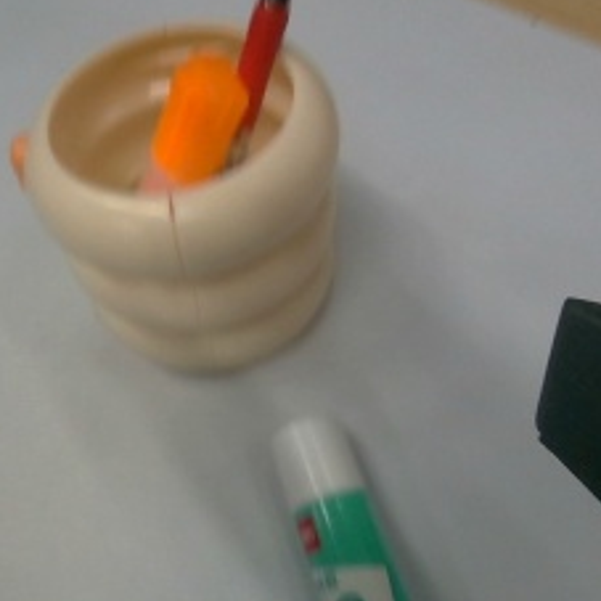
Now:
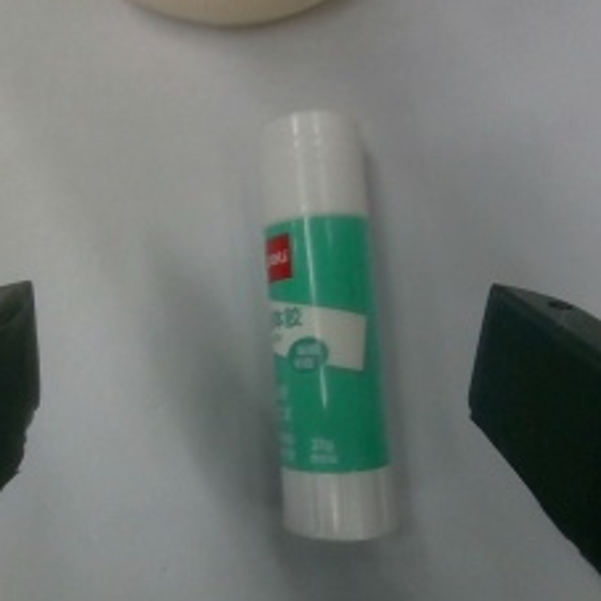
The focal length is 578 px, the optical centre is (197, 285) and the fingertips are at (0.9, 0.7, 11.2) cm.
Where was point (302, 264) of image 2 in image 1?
[326, 534]
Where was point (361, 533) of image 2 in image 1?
out of view
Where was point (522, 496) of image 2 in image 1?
out of view
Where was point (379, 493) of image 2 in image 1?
out of view
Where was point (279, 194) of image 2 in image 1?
[295, 483]
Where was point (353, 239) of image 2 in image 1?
[359, 506]
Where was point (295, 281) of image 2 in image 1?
[324, 549]
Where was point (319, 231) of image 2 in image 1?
[332, 506]
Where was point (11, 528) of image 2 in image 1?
out of view
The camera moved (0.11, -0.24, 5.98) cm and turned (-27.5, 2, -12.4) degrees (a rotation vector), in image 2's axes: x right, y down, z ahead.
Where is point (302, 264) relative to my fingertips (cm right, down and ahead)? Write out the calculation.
Same point in image 1: (326, 534)
Lens distortion: small
With the camera's turn undone = (326, 534) rotated by (27.5, -2, 12.4) degrees = (272, 261)
Shift in x = 272 - 302 = -30 px
Pixels from centre = 272 - 197 = 75 px
Depth = (focal length * move right - pixels from centre * move ahead) / shift = (578 * 0.11 - 75 * 5.98) / (-30) = (63.58 - 448.5) / (-30) = -384.92 / (-30) = 12.8 cm
Right of the camera = (x - centre x) * depth / focal length = (302 - 197) * 12.8 / 578 = 2.3 cm
Down from the camera = (y - centre y) * depth / focal length = (264 - 285) * 12.8 / 578 = -0.5 cm
Offset = (right, down, depth) - fingertips = (2.3, -0.5, 12.8) - (0.9, 0.7, 11.2) = (1.4, -1.2, 1.6) cm
Between the fingers? no
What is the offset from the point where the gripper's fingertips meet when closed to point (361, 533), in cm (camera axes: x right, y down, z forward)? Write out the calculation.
Same point in image 1: out of view, so can't triangulate
Depth by eye ~ 12.2 cm
Right of the camera = (x - centre x) * depth / focal length = (361 - 197) * 12.2 / 578 = 3.5 cm
Down from the camera = (y - centre y) * depth / focal length = (533 - 285) * 12.2 / 578 = 5.2 cm
Offset = (right, down, depth) - fingertips = (3.5, 5.2, 12.2) - (0.9, 0.7, 11.2) = (2.6, 4.5, 1.0) cm
Between the fingers? no
